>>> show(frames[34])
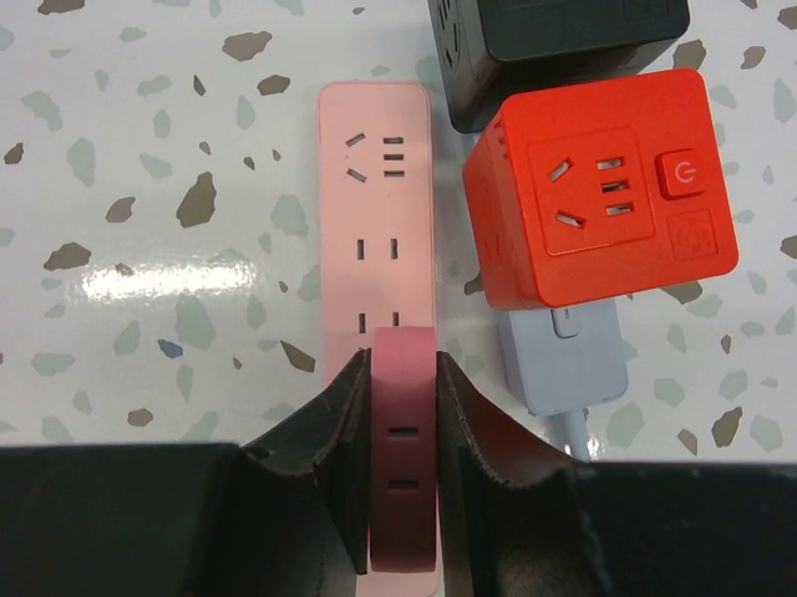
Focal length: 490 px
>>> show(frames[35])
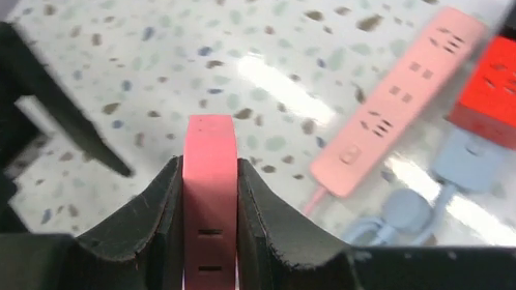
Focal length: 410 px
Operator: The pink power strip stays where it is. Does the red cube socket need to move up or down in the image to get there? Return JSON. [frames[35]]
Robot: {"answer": "up"}
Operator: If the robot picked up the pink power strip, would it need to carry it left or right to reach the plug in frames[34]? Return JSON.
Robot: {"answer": "right"}
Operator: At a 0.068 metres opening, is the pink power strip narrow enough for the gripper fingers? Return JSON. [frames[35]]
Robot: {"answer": true}
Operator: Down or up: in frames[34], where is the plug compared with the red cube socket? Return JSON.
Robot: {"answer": "up"}
